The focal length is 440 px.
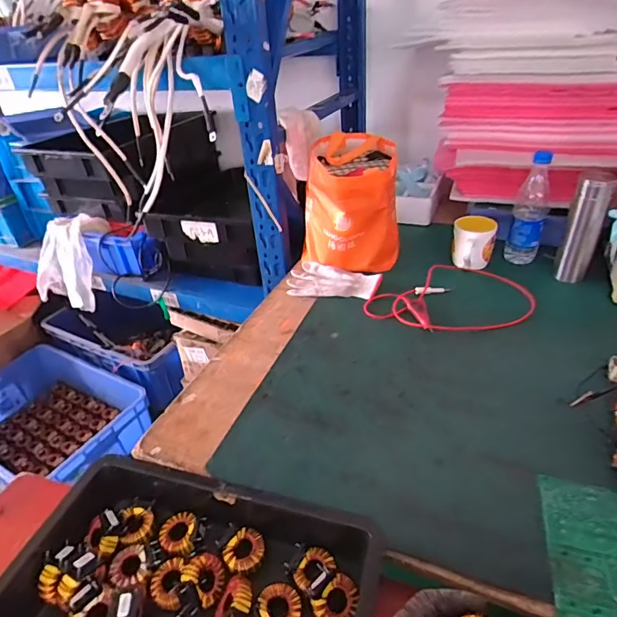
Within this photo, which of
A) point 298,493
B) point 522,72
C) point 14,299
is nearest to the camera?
point 298,493

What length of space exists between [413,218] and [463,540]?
83.8cm

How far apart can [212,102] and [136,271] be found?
650 millimetres

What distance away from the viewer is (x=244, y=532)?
0.510 m

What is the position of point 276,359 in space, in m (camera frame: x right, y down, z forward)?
(-0.054, 0.087, 0.745)

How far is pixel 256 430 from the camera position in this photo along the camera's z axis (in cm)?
62.3

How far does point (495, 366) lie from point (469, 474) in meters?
0.197

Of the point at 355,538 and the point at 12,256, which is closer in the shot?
the point at 355,538

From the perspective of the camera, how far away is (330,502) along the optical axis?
538 millimetres

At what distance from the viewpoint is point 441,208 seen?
1125 mm

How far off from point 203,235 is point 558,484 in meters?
0.937

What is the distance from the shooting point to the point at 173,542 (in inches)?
20.05

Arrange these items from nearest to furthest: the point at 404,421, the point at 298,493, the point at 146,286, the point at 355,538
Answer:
the point at 355,538
the point at 298,493
the point at 404,421
the point at 146,286

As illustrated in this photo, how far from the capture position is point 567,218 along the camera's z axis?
83.8cm

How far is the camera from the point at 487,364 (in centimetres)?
68.0

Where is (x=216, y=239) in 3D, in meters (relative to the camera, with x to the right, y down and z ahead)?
(-0.238, -0.180, 1.140)

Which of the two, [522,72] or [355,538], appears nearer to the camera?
[355,538]

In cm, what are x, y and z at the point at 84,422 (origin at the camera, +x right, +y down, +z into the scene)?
(-79.0, 40.3, 155.0)

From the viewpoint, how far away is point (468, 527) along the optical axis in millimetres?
492

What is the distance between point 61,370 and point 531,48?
179.8 centimetres

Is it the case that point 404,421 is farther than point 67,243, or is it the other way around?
point 67,243

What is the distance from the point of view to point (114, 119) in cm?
91.4

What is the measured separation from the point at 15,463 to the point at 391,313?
1.343 metres
